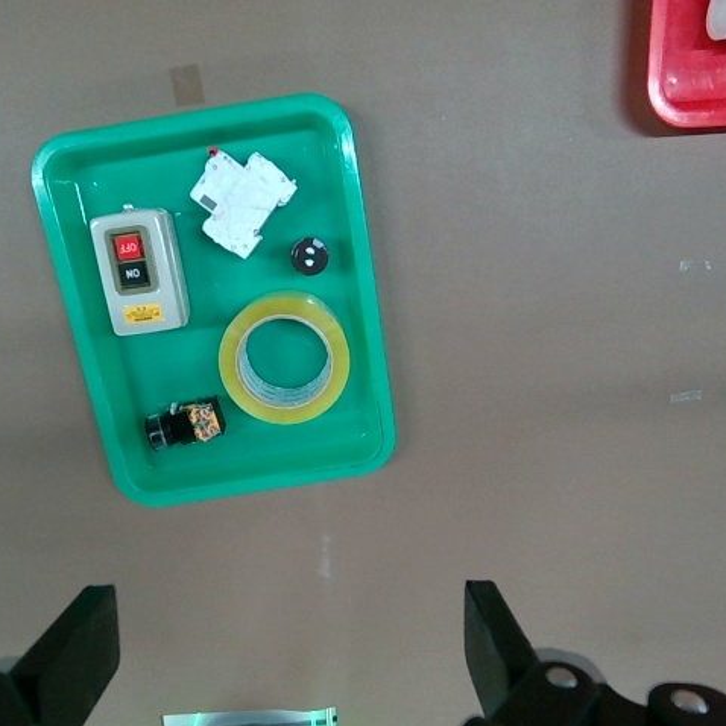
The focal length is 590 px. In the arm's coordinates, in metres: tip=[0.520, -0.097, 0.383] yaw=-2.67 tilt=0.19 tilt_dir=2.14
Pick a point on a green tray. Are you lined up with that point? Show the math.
Green tray: pixel (298, 151)
Going straight down, the gripper lands at: (310, 321)
Gap right in the picture ≈ -0.006 m
Gap up in the picture ≈ 0.148 m
Picture right, in the arm's axes = (cos(yaw), sin(yaw)) = (cos(-2.67), sin(-2.67)) = (-0.891, -0.454)
Picture up, in the arm's axes = (-sin(yaw), cos(yaw)) = (0.454, -0.891)
Move = gap right · picture right + gap up · picture up = -0.006 · (-0.891, -0.454) + 0.148 · (0.454, -0.891) = (0.073, -0.129) m
Goal = tip + move = (0.520, -0.097) + (0.073, -0.129) = (0.593, -0.226) m
Distance to move = √(0.073² + (-0.129)²) = 0.148 m
Lined up (within 0.02 m)? 0.148 ≥ 0.02, so no
